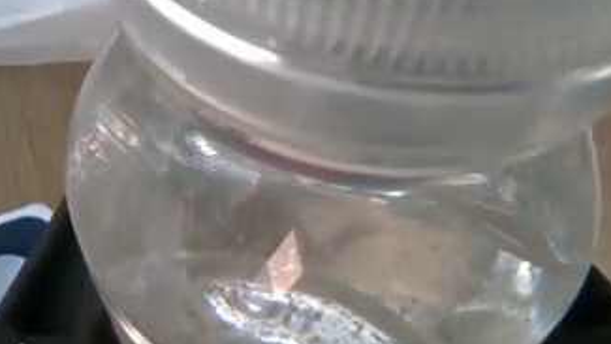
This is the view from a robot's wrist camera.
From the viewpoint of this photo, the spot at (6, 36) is 24.3 cm away.
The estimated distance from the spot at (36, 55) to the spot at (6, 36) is 5.9 cm.
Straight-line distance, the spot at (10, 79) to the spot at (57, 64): 3.4 cm.
